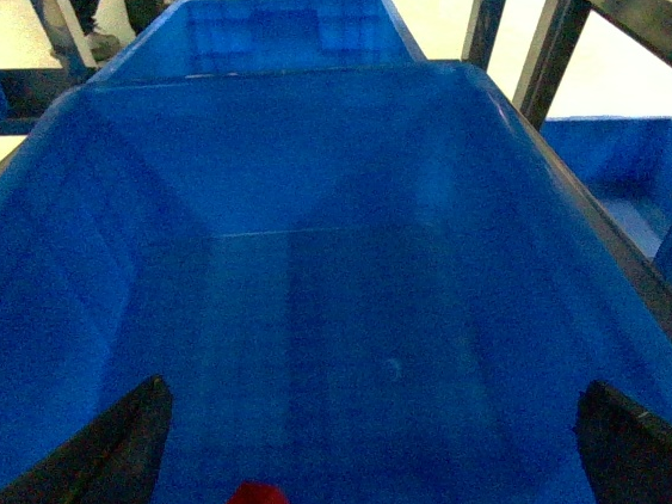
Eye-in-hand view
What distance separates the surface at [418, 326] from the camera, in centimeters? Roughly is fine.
I'd estimate 41 cm.
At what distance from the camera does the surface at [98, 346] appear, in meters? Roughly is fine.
Roughly 0.35 m.
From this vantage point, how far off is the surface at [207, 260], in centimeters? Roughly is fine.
It's 46 cm away.
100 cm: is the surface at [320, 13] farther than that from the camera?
No.
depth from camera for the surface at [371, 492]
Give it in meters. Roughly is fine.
Approximately 0.31 m.
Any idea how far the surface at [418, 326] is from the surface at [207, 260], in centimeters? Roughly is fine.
Just about 21 cm.
